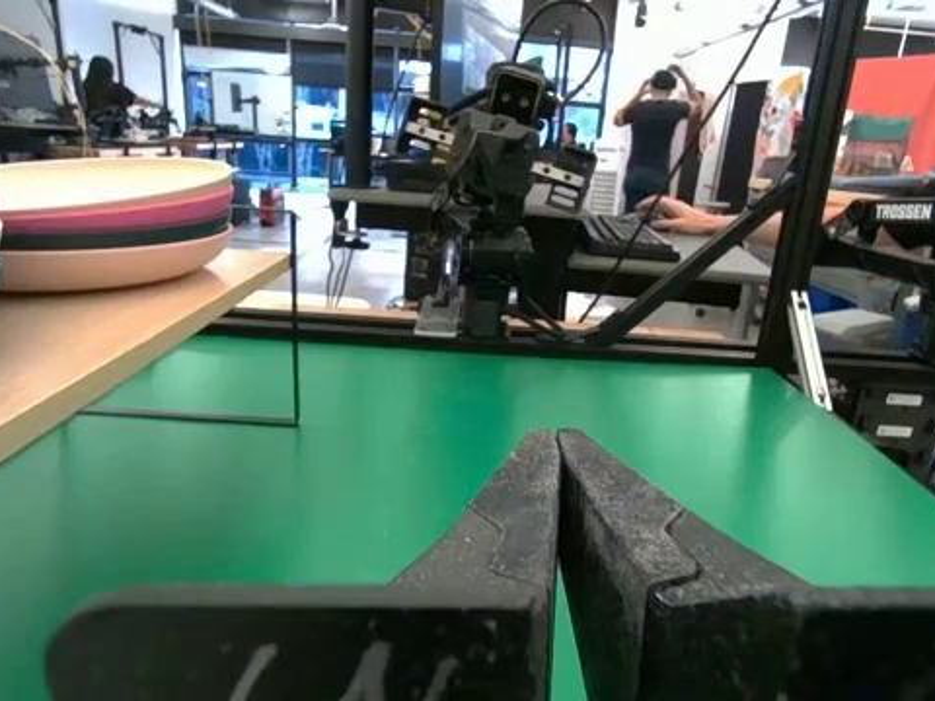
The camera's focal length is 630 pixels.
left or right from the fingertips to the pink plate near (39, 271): Left
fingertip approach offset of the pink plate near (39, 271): 0.215 meters
